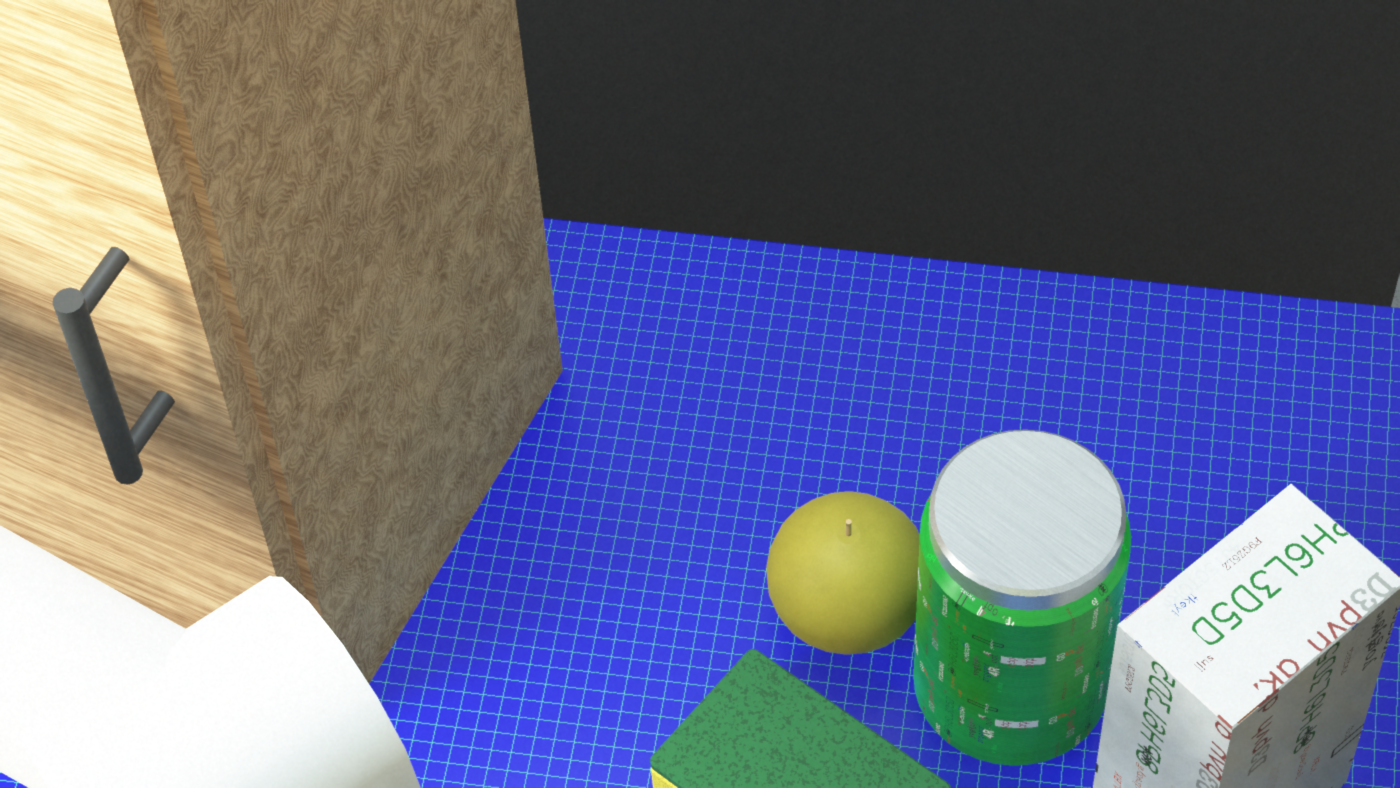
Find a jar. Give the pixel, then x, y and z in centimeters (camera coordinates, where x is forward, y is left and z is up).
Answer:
[1019,596], at (123.7, -12.7, -8.0)

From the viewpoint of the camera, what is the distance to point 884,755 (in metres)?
1.333

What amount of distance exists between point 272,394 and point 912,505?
36.7cm

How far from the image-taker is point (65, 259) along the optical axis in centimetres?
112.2

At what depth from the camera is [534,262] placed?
1.392 metres

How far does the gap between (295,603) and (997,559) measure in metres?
0.322

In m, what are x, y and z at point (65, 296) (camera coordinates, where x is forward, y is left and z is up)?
(1.077, 0.219, 0.034)

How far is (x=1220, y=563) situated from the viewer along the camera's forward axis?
47.66 inches

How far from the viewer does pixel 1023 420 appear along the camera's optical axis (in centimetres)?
145.6

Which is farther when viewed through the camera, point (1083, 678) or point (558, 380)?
point (558, 380)

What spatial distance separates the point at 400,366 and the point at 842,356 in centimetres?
27.1

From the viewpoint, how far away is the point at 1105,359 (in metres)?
1.474

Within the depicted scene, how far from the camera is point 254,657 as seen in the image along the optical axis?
103.3 centimetres

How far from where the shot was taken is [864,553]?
134.3 centimetres

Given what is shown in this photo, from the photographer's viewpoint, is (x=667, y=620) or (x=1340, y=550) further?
(x=667, y=620)

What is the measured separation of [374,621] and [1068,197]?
76.6 cm

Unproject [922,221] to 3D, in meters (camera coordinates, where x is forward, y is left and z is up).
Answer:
(2.040, -0.146, 0.113)

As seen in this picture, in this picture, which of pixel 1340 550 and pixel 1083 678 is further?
pixel 1083 678
